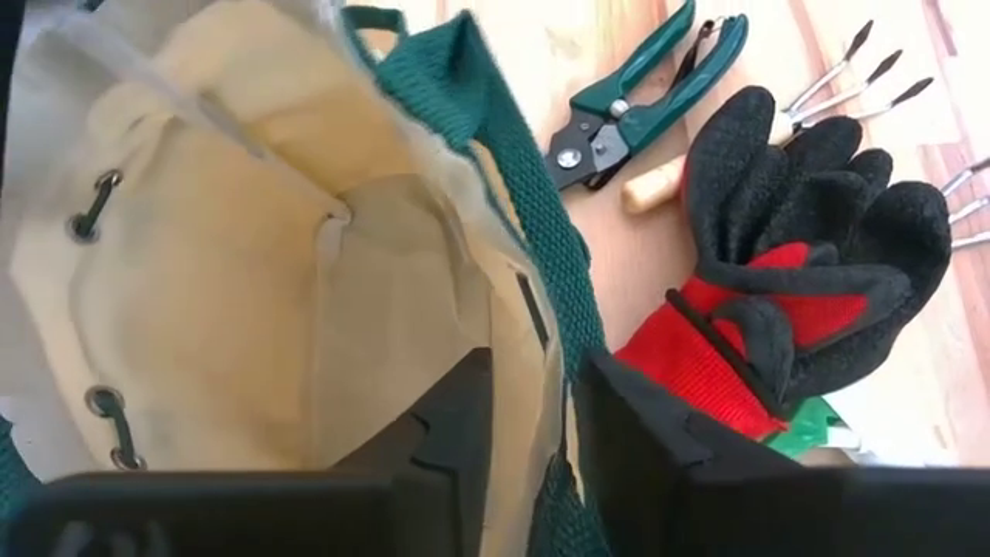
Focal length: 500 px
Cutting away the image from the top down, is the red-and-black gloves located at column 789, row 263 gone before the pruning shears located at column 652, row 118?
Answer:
no
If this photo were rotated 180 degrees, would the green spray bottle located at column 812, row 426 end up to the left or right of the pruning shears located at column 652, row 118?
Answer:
left
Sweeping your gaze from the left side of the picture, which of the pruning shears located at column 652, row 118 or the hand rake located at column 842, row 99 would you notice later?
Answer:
the hand rake
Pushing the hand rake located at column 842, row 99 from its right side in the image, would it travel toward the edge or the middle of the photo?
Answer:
the middle
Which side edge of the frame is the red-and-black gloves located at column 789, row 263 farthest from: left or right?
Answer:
left
